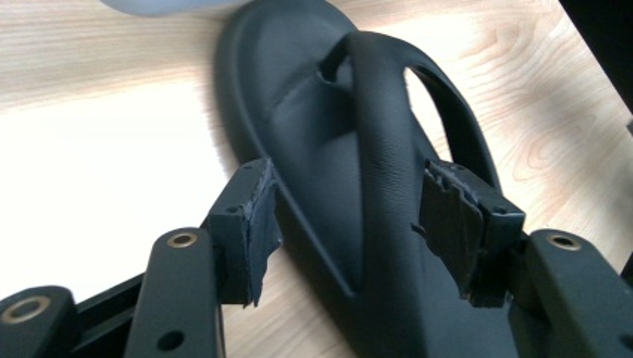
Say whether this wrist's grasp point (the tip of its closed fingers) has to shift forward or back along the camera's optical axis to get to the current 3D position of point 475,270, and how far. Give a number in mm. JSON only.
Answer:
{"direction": "back", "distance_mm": 34}

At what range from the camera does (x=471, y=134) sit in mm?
169

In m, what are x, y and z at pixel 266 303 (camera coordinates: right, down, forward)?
(-0.023, 0.058, 0.150)

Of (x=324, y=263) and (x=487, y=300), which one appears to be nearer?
(x=487, y=300)

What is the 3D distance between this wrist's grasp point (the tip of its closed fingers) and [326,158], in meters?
0.063

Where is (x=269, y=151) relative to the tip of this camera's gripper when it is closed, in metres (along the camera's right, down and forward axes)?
(-0.032, -0.015, 0.040)

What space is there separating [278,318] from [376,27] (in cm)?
21.8

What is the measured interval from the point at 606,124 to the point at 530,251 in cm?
43.9

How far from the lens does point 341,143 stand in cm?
18.0

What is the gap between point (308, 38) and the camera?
7.49 inches

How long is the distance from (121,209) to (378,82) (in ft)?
0.407

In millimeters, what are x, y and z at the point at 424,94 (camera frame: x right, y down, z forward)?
(83, -65, 249)

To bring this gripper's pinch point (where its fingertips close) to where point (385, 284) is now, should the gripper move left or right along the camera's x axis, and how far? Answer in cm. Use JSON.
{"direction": "right", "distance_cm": 1.9}

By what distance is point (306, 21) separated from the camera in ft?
0.631

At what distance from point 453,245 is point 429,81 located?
0.353 feet

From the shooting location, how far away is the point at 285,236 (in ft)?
0.507

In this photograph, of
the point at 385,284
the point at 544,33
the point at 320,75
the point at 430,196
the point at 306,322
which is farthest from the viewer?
the point at 544,33

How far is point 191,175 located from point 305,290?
0.257 ft

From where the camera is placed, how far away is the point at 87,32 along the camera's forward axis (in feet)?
0.504

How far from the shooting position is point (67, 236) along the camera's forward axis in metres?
0.126

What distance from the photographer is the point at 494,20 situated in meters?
0.340

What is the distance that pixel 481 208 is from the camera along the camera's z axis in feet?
0.250

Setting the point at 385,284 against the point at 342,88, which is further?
the point at 342,88

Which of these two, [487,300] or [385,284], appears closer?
[487,300]

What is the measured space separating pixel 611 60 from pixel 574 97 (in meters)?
0.145

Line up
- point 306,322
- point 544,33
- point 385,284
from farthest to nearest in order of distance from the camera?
point 544,33 > point 306,322 > point 385,284

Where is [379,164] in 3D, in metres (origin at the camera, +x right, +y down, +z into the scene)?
(0.027, -0.006, 0.137)
